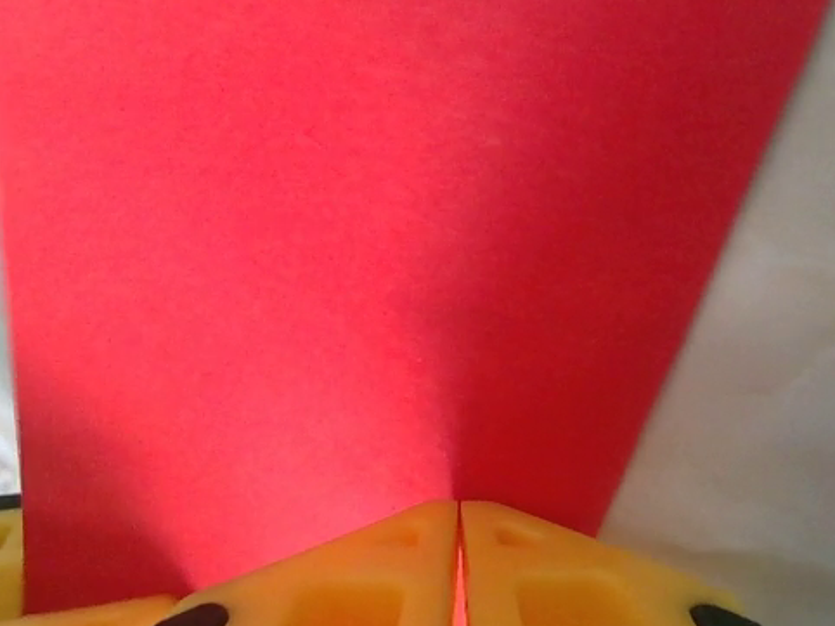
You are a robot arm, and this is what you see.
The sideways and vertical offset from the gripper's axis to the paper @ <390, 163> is 0.8 centimetres left and 5.0 centimetres up.
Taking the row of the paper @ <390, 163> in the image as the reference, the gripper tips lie below it.
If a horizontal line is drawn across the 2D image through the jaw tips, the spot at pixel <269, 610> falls below it.
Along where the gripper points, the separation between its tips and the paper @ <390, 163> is 0.5 centimetres.
